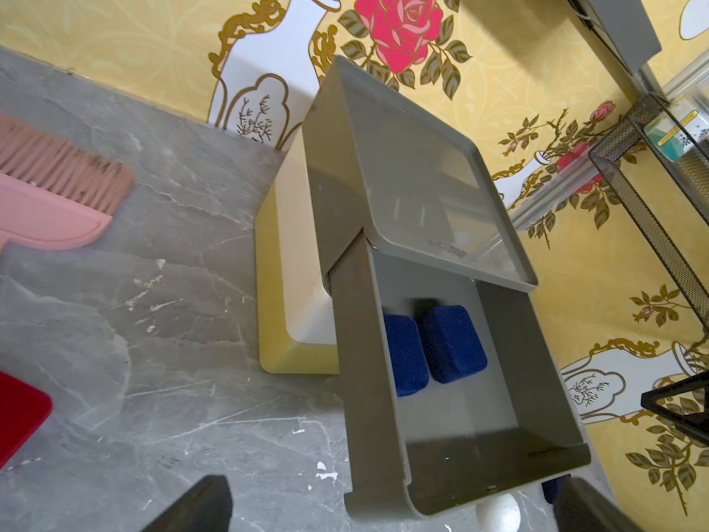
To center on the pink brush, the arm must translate left.
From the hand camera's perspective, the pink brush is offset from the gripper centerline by 4 centimetres up.
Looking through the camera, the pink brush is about 29 centimetres away.
